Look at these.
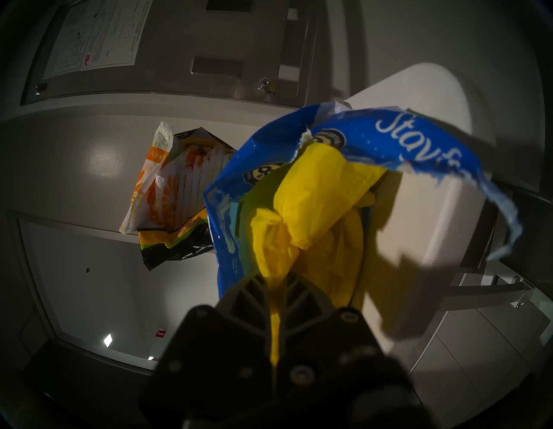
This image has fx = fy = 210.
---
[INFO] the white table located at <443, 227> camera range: 0.072 meters
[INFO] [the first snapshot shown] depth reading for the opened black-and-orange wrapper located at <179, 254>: 0.212 meters
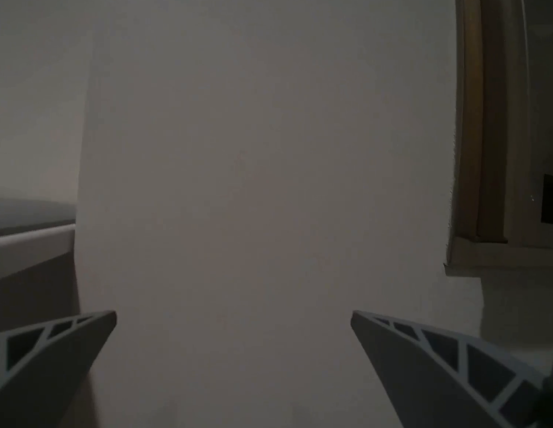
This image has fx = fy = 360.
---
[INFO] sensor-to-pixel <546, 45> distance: 0.245 meters
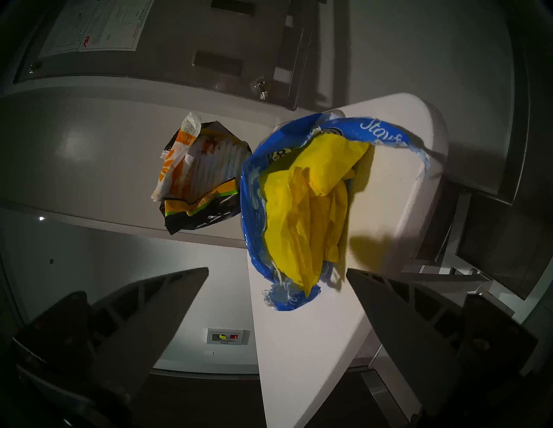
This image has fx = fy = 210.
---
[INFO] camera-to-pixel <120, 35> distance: 0.296 meters
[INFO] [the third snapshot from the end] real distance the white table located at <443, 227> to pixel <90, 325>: 3.717 meters
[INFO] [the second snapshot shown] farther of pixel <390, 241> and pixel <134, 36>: pixel <390, 241>
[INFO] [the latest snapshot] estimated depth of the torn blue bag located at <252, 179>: 0.183 meters
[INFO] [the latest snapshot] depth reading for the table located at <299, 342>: 0.243 meters
